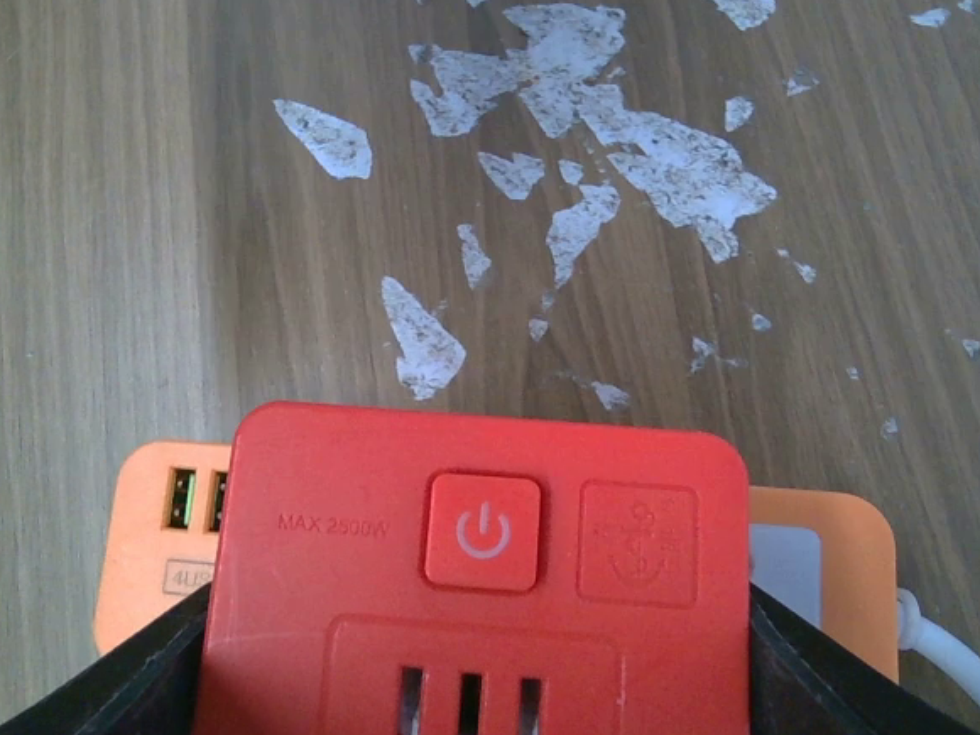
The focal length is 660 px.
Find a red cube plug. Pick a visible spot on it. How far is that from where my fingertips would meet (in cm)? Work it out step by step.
Where the fingertips would meet: at (463, 611), depth ≈ 9.6 cm
Red cube plug: at (475, 602), depth ≈ 7.1 cm
Forward = object depth − fingertip depth = 7.1 − 9.6 = -2.5 cm
Right of the fingertips ≈ 0.1 cm
Down from the fingertips ≈ -1.0 cm
Total distance = √(forward² + right² + down²) = √((-2.5)² + 0.1² + (-1.0)²) = 2.7 cm
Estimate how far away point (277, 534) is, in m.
0.074
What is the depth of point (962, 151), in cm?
16.9
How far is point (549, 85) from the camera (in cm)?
18.3
